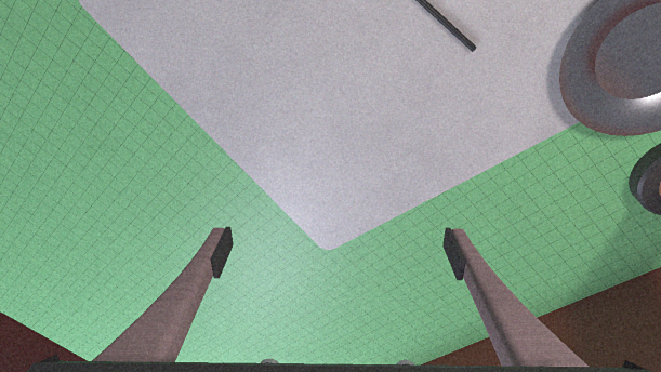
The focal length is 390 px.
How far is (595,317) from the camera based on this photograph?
0.500 m

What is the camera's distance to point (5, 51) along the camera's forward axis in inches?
17.13

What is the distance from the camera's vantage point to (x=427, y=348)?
24.61 inches

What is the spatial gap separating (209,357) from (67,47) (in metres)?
0.552

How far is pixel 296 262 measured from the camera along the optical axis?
55.7 centimetres

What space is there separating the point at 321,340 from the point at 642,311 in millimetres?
436

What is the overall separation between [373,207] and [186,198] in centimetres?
24.6

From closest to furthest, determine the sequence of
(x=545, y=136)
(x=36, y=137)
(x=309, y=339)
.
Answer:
(x=545, y=136)
(x=36, y=137)
(x=309, y=339)

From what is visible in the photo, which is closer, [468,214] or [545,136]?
[545,136]

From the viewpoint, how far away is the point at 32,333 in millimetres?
2058

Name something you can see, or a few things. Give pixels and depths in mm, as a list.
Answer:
- plate [623, 64]: 360 mm

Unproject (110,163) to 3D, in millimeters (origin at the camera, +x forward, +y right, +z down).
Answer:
(503, -281, -28)

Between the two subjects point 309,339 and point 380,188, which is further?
point 309,339

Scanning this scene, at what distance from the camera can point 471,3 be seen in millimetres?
352

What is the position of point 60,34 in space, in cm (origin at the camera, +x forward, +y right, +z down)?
(41.6, -28.7, -16.1)

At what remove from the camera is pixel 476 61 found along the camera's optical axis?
0.378 m

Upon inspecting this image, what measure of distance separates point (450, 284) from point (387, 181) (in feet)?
0.624

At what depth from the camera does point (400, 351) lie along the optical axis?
0.638 meters
